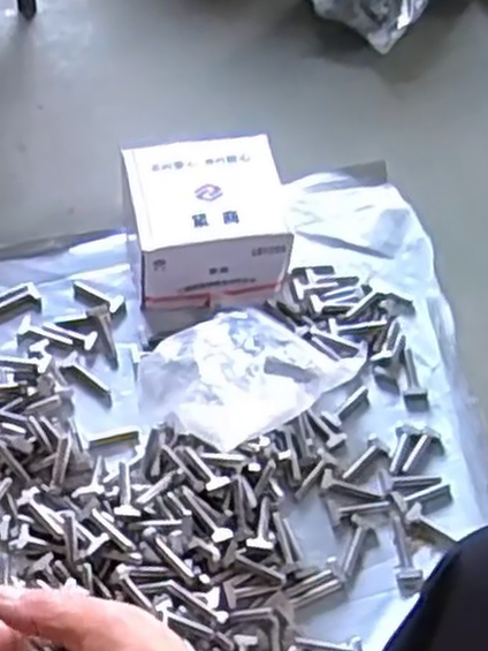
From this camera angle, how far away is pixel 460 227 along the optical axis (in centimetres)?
99.1

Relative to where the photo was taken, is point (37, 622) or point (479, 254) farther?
point (479, 254)

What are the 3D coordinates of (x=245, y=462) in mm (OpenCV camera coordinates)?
(1, 118, 745)

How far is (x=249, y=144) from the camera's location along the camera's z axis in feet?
2.892

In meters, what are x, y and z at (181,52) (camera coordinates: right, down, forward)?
(-0.078, -0.323, 1.091)

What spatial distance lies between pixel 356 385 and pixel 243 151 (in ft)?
0.824

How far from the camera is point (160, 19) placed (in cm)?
112.4

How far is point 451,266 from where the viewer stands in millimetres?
961

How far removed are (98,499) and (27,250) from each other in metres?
0.305

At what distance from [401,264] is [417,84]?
278 mm

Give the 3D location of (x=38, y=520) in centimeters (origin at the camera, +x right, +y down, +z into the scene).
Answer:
(-17.0, 16.1, 70.0)

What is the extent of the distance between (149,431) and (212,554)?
0.130 m

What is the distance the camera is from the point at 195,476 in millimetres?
734

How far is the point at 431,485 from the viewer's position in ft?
2.535

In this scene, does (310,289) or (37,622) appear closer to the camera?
(37,622)

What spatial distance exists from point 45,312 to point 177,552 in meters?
0.289

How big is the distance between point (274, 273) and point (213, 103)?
289mm

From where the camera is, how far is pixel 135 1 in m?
1.141

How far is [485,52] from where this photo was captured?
1.124 m

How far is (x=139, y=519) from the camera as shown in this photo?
0.704 m
